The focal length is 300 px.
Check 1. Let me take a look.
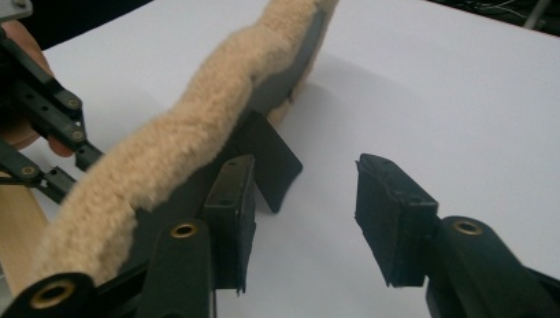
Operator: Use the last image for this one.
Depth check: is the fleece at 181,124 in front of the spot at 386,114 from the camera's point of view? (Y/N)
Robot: Y
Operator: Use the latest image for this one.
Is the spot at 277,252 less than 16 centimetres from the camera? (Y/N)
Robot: N
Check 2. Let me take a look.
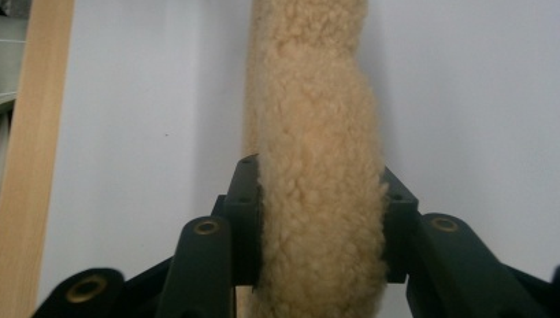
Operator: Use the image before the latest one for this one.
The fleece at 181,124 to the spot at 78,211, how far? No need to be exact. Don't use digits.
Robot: Six centimetres
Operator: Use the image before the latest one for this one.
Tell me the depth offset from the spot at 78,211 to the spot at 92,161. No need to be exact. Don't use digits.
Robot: Seven centimetres
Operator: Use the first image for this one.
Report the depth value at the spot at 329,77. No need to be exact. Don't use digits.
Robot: Thirty-three centimetres
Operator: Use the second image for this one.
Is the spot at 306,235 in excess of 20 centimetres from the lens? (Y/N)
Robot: N
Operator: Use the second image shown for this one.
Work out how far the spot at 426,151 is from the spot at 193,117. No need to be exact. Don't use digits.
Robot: Sixteen centimetres
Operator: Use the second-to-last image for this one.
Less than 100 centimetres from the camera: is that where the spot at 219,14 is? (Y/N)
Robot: Y
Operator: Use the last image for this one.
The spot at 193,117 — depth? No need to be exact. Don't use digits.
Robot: Twenty-one centimetres
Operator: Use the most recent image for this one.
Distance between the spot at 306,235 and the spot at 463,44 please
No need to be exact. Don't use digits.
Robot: Twenty-two centimetres
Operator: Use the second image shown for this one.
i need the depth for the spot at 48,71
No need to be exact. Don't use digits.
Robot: Twenty-three centimetres
